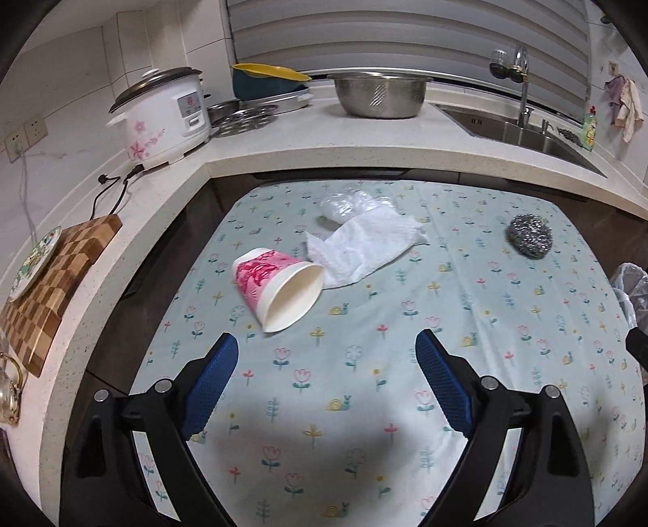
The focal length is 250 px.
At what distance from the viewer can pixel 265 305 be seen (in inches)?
8.54

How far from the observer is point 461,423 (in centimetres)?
6.1

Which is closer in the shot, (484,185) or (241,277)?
(241,277)

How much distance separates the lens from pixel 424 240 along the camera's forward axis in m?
0.298

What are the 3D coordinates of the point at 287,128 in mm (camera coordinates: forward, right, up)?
(522, -87, 317)

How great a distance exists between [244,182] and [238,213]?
3.82 inches

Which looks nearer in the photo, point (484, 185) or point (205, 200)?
point (484, 185)

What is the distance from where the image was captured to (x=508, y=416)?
0.050 m

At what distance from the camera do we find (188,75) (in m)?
0.384

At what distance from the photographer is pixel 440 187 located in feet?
1.323

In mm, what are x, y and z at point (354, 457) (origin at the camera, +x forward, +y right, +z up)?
(151, 23, -151)

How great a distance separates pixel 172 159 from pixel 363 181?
0.439m

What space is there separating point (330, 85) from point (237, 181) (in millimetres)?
611

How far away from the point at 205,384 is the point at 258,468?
143mm

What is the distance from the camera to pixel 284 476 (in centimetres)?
14.3

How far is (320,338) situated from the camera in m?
0.233
